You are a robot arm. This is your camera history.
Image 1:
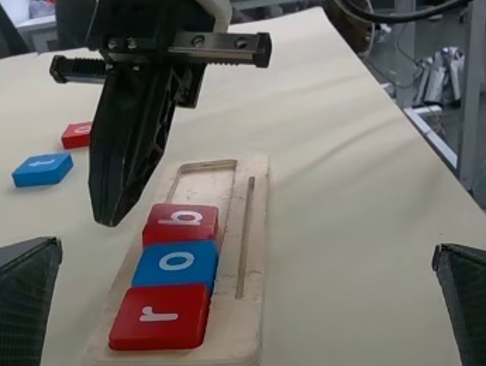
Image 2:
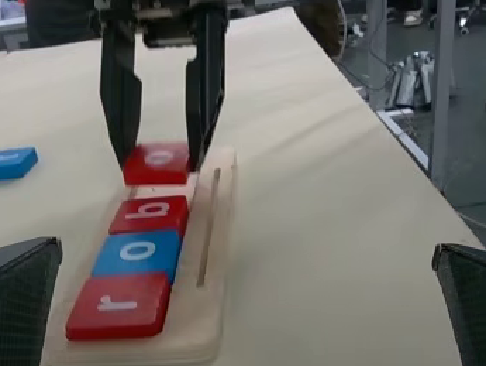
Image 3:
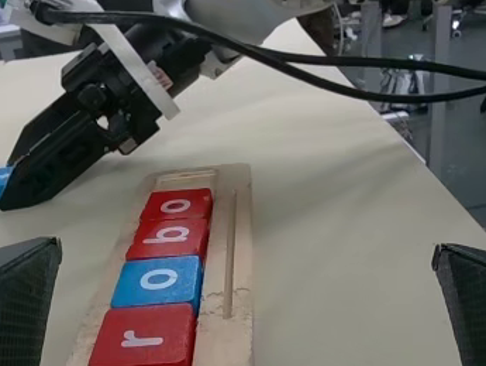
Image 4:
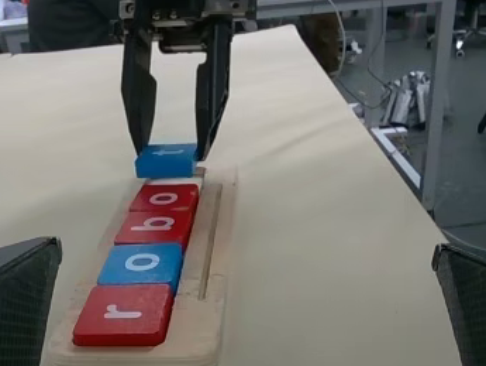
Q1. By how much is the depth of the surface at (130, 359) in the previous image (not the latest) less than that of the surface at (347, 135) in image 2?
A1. 195 millimetres

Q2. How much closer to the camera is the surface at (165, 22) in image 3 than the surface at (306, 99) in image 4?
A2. 210 millimetres

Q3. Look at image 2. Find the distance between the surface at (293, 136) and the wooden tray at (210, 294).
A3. 189 millimetres

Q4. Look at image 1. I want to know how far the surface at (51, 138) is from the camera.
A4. 454 millimetres

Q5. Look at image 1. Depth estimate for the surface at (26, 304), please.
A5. 80 millimetres

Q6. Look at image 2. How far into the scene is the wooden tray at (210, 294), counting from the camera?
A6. 218 millimetres

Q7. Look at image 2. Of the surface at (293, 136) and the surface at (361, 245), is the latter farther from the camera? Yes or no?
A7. no

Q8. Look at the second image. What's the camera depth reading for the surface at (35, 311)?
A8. 87 millimetres

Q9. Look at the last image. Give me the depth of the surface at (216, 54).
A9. 315 millimetres

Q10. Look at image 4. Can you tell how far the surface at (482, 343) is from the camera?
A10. 87 millimetres

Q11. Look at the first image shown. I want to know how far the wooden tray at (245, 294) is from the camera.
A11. 213 millimetres

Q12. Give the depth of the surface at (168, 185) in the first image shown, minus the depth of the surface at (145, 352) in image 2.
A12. 127 millimetres

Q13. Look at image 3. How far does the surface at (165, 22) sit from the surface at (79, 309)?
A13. 159 millimetres

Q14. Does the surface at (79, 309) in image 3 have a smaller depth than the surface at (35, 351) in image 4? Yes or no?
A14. no

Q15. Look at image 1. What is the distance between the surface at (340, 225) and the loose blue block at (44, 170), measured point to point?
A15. 199 millimetres

